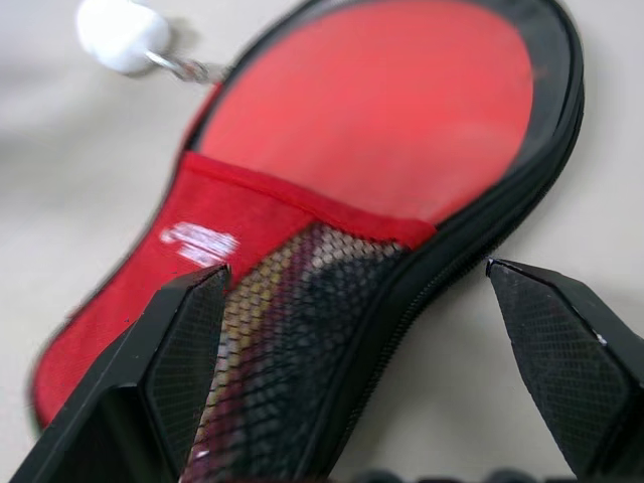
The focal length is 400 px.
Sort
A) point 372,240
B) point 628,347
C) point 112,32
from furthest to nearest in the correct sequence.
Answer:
point 112,32, point 372,240, point 628,347

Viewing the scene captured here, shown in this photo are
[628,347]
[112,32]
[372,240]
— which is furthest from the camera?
[112,32]

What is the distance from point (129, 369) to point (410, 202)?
0.100 meters

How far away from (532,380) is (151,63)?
0.271 metres

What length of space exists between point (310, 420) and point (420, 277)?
50 mm

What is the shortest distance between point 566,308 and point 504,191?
0.196ft

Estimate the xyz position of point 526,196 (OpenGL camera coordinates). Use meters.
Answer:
(0.067, 0.013, -0.125)

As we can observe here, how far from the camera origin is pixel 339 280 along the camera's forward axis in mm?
119

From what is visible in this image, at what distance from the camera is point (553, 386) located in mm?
75

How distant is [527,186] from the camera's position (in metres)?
0.124

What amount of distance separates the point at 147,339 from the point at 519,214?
11.3 cm

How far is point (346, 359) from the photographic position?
0.107 m

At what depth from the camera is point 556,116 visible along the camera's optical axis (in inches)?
5.10

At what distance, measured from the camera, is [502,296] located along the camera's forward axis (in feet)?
0.325

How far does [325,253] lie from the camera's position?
126 millimetres

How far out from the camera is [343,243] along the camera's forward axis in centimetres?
12.5

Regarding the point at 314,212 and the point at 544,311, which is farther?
the point at 314,212

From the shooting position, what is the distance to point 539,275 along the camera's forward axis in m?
0.085

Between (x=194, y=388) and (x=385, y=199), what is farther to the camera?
(x=385, y=199)

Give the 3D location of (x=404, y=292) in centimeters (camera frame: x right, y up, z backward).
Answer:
(2.6, -1.6, -11.6)

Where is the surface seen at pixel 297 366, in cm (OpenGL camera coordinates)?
(-0.5, -3.4, -10.7)
